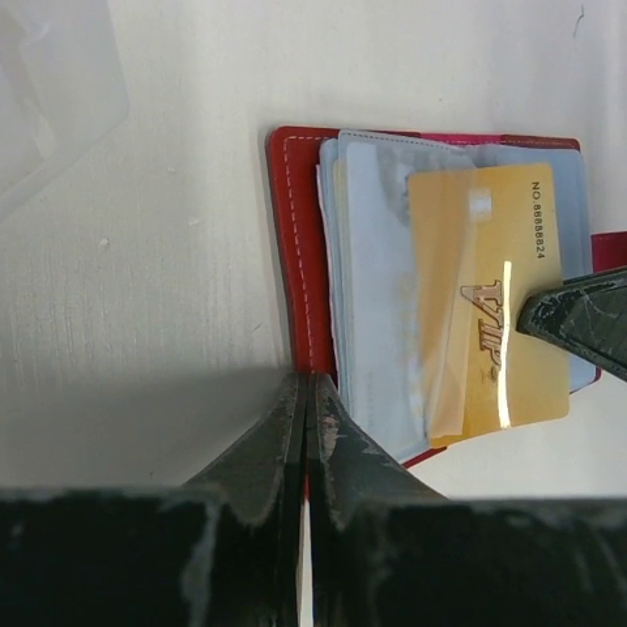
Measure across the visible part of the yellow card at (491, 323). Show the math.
Actual size ≈ 8.2 cm
Endpoints: (480, 169), (500, 428)
Size in the image = √((500 - 480)² + (428 - 169)²) = 260 px
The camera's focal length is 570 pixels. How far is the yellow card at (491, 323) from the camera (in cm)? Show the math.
Distance from the camera = focal length × actual size / size in the image = 570 × 8.2 / 260 = 18.0 cm
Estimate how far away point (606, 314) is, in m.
0.17
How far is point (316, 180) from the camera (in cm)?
14.6
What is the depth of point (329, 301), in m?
0.15
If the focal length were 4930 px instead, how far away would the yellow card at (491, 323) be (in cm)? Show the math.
Distance from the camera = focal length × actual size / size in the image = 4930 × 8.2 / 260 = 155.5 cm
